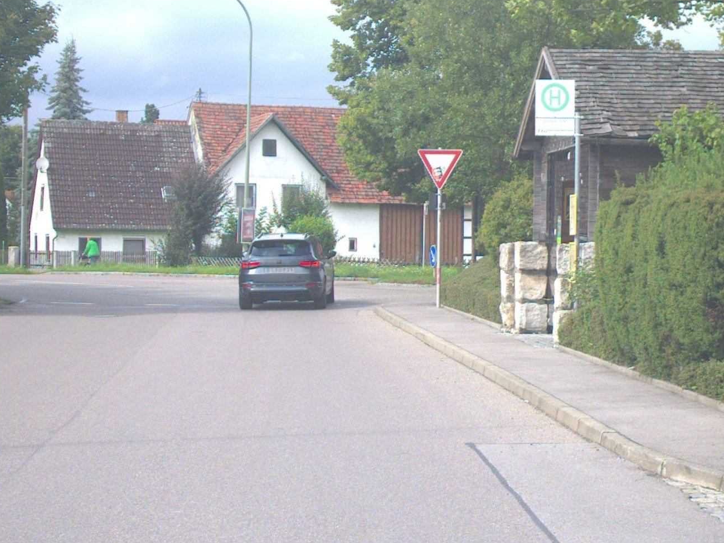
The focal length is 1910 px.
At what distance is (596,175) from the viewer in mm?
24767

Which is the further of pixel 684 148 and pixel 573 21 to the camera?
pixel 573 21

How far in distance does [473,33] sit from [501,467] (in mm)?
24390

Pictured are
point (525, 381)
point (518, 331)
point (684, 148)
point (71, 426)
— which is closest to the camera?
point (71, 426)

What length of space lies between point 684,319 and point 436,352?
904 centimetres

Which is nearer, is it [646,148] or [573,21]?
[646,148]

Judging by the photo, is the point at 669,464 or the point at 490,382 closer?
the point at 669,464

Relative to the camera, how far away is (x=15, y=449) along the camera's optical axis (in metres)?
13.9

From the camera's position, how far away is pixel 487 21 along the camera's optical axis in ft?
119

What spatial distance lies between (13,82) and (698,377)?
24702 millimetres

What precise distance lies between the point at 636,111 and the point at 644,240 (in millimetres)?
5881

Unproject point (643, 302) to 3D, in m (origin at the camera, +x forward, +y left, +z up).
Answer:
(18.48, -2.73, -0.30)

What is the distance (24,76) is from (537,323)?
15505mm

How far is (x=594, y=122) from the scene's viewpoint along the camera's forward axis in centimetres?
2237

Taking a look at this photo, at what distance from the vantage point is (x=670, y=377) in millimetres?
17633

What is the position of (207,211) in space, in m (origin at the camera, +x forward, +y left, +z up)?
(75.47, 6.12, 2.38)

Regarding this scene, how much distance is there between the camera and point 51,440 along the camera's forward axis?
48.1ft

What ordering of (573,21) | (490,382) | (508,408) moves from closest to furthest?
(508,408) < (490,382) < (573,21)

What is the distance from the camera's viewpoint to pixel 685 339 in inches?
673

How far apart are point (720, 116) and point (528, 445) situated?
9548 millimetres

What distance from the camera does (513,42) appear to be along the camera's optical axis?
36.8 metres

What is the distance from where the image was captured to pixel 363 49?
177ft

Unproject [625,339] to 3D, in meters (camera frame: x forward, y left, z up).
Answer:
(19.58, -2.71, -0.70)
